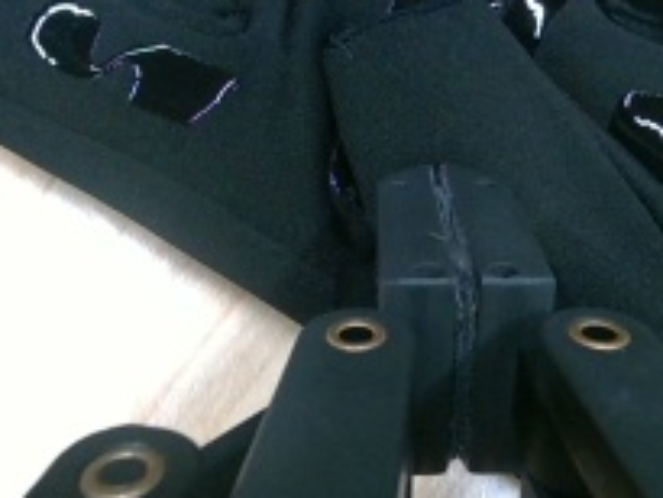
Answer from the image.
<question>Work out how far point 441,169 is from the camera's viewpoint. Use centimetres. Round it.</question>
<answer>Around 10 centimetres</answer>
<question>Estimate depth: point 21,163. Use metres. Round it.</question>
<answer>Around 0.11 metres</answer>
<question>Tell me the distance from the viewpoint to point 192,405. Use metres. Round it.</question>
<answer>Around 0.11 metres</answer>
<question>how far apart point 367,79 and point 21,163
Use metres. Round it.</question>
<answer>Around 0.06 metres</answer>
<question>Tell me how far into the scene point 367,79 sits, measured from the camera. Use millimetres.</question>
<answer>Around 109 millimetres</answer>
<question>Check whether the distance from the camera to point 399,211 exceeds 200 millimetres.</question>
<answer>No</answer>
